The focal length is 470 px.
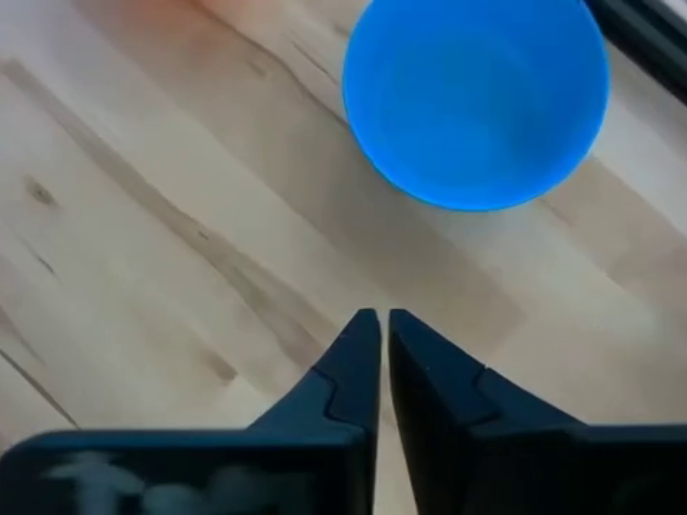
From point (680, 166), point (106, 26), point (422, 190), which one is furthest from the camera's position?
point (106, 26)

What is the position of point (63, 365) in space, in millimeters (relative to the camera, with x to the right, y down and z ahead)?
(-160, 62, 267)

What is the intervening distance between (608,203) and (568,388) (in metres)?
0.10

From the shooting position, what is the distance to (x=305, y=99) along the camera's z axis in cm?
26.0

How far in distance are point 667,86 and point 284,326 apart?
0.24 meters

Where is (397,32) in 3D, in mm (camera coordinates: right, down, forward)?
(26, -110, 225)

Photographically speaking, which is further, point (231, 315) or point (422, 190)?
point (231, 315)

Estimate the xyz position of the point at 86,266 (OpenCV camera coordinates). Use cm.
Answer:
(-14.7, 0.5, 26.7)

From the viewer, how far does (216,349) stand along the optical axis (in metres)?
0.26

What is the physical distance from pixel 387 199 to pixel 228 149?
0.09 meters

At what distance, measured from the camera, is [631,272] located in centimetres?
24.5

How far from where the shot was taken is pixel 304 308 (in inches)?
10.13

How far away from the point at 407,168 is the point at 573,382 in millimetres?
145

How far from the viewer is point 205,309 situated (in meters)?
0.26

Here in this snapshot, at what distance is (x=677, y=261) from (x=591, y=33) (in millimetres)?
128

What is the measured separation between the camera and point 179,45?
266 mm

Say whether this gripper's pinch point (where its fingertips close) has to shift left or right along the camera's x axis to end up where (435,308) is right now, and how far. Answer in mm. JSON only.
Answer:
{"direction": "right", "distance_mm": 38}

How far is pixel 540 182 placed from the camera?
210 millimetres

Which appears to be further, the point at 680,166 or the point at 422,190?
the point at 680,166

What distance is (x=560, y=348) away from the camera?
0.810ft

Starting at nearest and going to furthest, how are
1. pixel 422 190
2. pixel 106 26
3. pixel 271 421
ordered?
pixel 271 421
pixel 422 190
pixel 106 26

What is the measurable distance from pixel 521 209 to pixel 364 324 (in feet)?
0.60

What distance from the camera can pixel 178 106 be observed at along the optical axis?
26.5cm

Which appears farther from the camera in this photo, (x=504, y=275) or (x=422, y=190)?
(x=504, y=275)

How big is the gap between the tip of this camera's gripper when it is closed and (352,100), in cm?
13.8

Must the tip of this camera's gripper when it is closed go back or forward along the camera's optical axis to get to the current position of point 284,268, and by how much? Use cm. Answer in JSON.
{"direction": "forward", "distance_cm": 15.0}

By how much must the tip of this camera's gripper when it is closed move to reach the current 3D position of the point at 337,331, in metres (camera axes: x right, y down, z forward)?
(-0.015, 0.023, 0.147)
